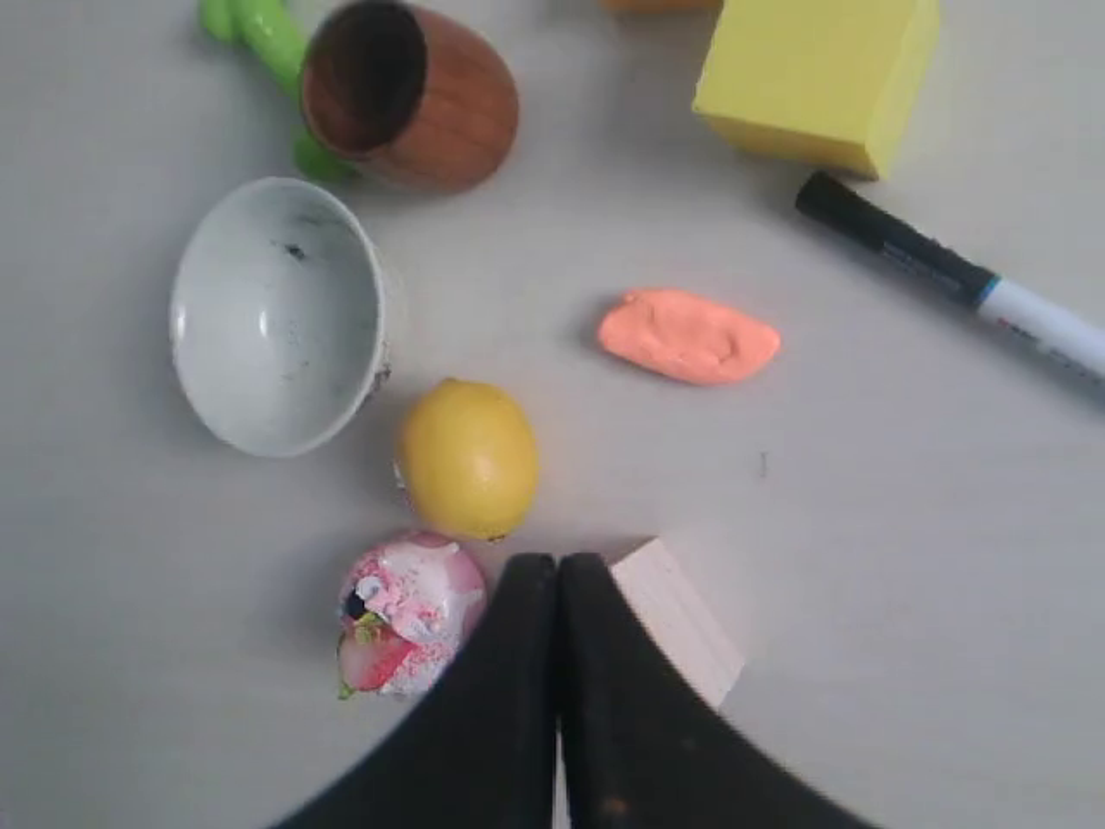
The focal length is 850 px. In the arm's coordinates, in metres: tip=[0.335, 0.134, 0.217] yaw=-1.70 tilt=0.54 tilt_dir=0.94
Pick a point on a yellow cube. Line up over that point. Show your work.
Yellow cube: at (812, 82)
Going straight down, the gripper lands at: (824, 416)
Error right in the picture ≈ -0.003 m
Error up in the picture ≈ 0.116 m
Picture right, in the arm's axes = (cos(yaw), sin(yaw)) = (cos(-1.70), sin(-1.70)) = (-0.129, -0.992)
Picture up, in the arm's axes = (-sin(yaw), cos(yaw)) = (0.992, -0.129)
Move = error right × picture right + error up × picture up = -0.003 × (-0.129, -0.992) + 0.116 × (0.992, -0.129) = (0.115, -0.012) m
Target = tip + move = (0.335, 0.134) + (0.115, -0.012) = (0.450, 0.122) m
Length of the move = √(0.115² + (-0.012)²) = 0.116 m
Lined up before moving (within 0.02 m)? 0.116 ≥ 0.02, so no
